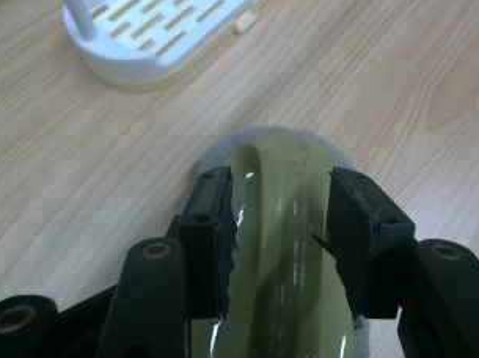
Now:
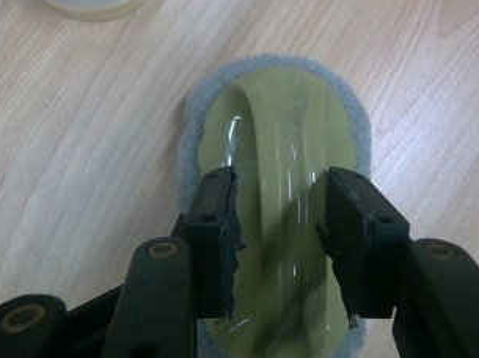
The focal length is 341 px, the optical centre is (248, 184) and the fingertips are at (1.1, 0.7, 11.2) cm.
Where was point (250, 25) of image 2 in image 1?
[262, 107]
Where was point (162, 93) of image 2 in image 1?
[179, 154]
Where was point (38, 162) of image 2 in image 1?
[55, 202]
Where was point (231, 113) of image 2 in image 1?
[243, 170]
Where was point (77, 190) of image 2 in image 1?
[85, 231]
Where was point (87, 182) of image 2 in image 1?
[95, 225]
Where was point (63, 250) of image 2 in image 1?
[57, 289]
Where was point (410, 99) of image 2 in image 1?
[404, 180]
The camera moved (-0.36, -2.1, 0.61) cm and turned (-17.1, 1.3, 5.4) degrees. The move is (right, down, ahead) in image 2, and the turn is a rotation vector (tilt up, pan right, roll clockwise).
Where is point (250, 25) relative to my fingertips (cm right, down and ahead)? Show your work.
Same point in image 1: (262, 107)
Lens distortion: small
With the camera's turn undone = (262, 107) rotated by (17.1, -1.3, -5.4) degrees = (242, -12)
Disparity in y = -12 - 25 = -37 px
Pixels from centre = -12 - 184 = -196 px
Depth = (focal length * move down - pixels from centre * move ahead) / disparity = (341 * (-2.1) - (-196) * 0.61) / (-37) = (-716.1 - (-119.56)) / (-37) = -596.54 / (-37) = 16.1 cm
Right of the camera = (x - centre x) * depth / focal length = (250 - 248) * 16.1 / 341 = 0.1 cm
Down from the camera = (y - centre y) * depth / focal length = (25 - 184) * 16.1 / 341 = -7.5 cm
Offset = (right, down, depth) - fingertips = (0.1, -7.5, 16.1) - (1.1, 0.7, 11.2) = (-1.0, -8.2, 4.9) cm
Between the fingers? no
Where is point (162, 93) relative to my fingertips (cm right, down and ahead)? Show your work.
Same point in image 1: (179, 154)
Lens distortion: small
With the camera's turn undone = (179, 154) rotated by (17.1, -1.3, -5.4) degrees = (158, 53)
Disparity in y = 53 - 93 = -40 px
Pixels from centre = 53 - 184 = -131 px
Depth = (focal length * move down - pixels from centre * move ahead) / disparity = (341 * (-2.1) - (-131) * 0.61) / (-40) = (-716.1 - (-79.91)) / (-40) = -636.19 / (-40) = 15.9 cm
Right of the camera = (x - centre x) * depth / focal length = (162 - 248) * 15.9 / 341 = -4.0 cm
Down from the camera = (y - centre y) * depth / focal length = (93 - 184) * 15.9 / 341 = -4.2 cm
Offset = (right, down, depth) - fingertips = (-4.0, -4.2, 15.9) - (1.1, 0.7, 11.2) = (-5.1, -4.9, 4.7) cm
Between the fingers? no
